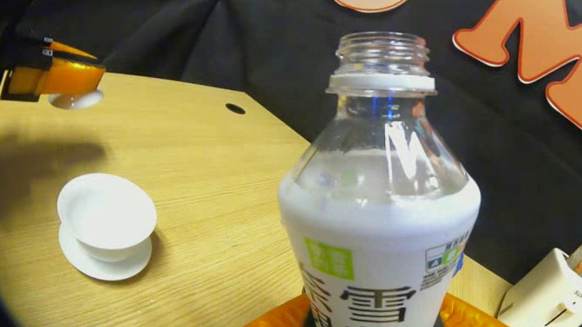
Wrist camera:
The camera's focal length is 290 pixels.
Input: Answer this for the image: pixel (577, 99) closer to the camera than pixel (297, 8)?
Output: yes
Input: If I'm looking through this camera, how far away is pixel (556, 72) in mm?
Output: Somewhere near 264 millimeters.
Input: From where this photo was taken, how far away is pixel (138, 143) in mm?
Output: That's 383 millimeters.
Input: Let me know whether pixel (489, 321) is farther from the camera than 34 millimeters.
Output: yes
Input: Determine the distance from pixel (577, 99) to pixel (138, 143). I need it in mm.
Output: Close to 688 millimeters.
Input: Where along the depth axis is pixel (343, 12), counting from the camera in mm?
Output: Around 527 millimeters.
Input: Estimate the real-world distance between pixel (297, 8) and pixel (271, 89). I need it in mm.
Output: They're about 243 millimeters apart.
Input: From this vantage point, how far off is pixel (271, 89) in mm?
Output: 695 millimeters or so.
